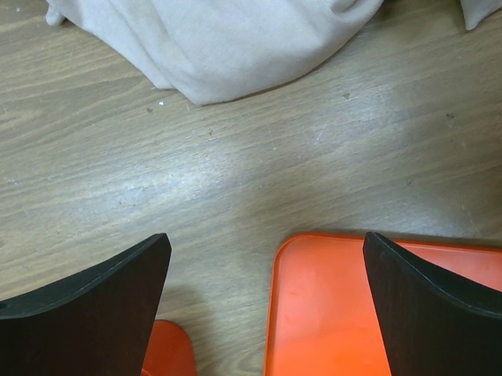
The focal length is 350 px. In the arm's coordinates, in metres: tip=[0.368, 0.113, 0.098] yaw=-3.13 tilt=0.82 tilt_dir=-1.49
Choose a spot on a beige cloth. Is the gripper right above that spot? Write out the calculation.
Beige cloth: pixel (241, 36)
Spot straight below the gripper: (278, 219)
Offset right in the image ≈ -0.016 m
Offset up in the image ≈ 0.104 m
Image right, in the arm's axes = (cos(yaw), sin(yaw)) = (cos(-3.13), sin(-3.13)) = (-1.000, -0.012)
Image up, in the arm's axes = (-sin(yaw), cos(yaw)) = (0.012, -1.000)
Move = offset right × image right + offset up × image up = -0.016 × (-1.000, -0.012) + 0.104 × (0.012, -1.000) = (0.017, -0.104) m
Goal = tip + move = (0.368, 0.113) + (0.017, -0.104) = (0.385, 0.009) m
Distance to move = √(0.017² + (-0.104)²) = 0.105 m
Lined up (within 0.02 m)? 0.105 ≥ 0.02, so no
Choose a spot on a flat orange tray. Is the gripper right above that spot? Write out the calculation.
Flat orange tray: pixel (348, 336)
Spot straight below the gripper: (278, 219)
Offset right in the image ≈ 0.046 m
Offset up in the image ≈ -0.082 m
Image right, in the arm's axes = (cos(yaw), sin(yaw)) = (cos(-3.13), sin(-3.13)) = (-1.000, -0.012)
Image up, in the arm's axes = (-sin(yaw), cos(yaw)) = (0.012, -1.000)
Move = offset right × image right + offset up × image up = 0.046 × (-1.000, -0.012) + (-0.082) × (0.012, -1.000) = (-0.047, 0.081) m
Goal = tip + move = (0.368, 0.113) + (-0.047, 0.081) = (0.321, 0.194) m
Distance to move = √((-0.047)² + 0.081²) = 0.094 m
Lined up (within 0.02 m)? 0.094 ≥ 0.02, so no
